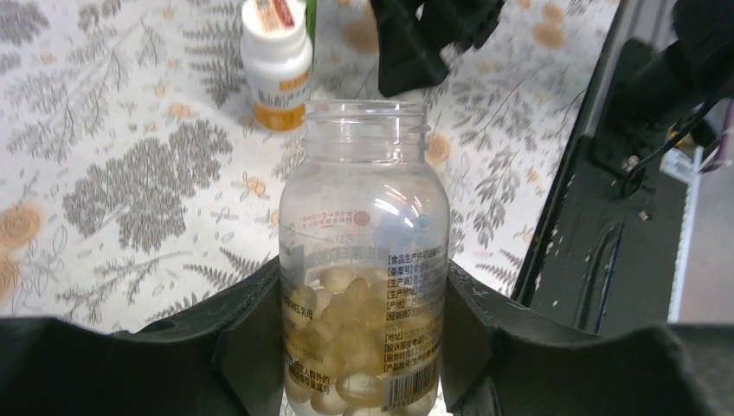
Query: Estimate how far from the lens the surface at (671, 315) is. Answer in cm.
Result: 32.3
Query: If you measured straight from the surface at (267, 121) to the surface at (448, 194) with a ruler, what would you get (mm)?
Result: 169
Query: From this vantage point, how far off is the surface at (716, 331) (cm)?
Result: 3.4
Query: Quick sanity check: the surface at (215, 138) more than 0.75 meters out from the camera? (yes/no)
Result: No.
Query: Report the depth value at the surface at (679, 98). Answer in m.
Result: 0.349
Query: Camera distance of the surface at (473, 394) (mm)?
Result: 89
